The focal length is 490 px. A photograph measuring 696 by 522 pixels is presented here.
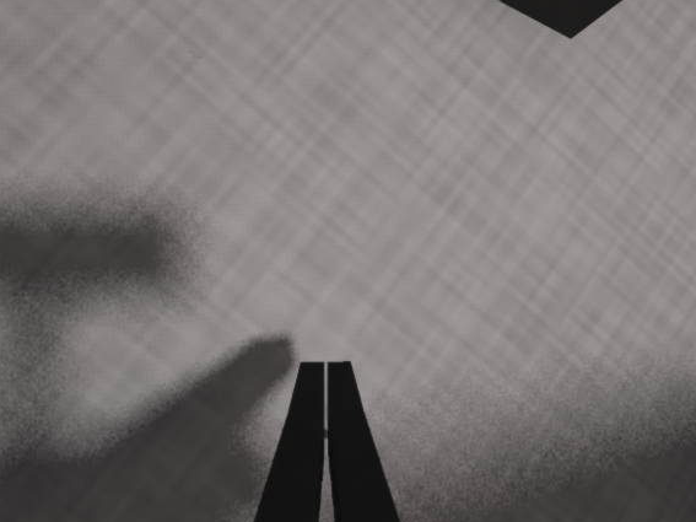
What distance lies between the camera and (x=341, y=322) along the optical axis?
194 millimetres

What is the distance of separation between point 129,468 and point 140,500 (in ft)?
0.040

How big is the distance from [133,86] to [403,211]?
0.114 metres

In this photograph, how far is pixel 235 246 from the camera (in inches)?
7.36

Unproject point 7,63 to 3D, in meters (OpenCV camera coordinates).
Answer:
(-0.122, -0.071, 0.173)

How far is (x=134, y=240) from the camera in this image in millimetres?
179

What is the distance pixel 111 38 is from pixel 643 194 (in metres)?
0.233

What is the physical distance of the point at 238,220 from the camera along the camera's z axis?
188 mm

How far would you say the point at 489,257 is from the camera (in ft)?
0.688

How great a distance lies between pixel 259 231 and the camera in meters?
0.189

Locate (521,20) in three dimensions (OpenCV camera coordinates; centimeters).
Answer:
(7.6, -10.6, 22.0)

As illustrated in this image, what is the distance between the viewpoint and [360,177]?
199mm

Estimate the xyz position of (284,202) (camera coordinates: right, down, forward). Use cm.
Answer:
(-2.5, -2.3, 19.2)

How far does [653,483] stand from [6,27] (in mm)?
318

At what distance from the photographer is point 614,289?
0.729ft

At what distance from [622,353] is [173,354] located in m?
0.190

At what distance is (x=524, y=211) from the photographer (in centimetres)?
21.5
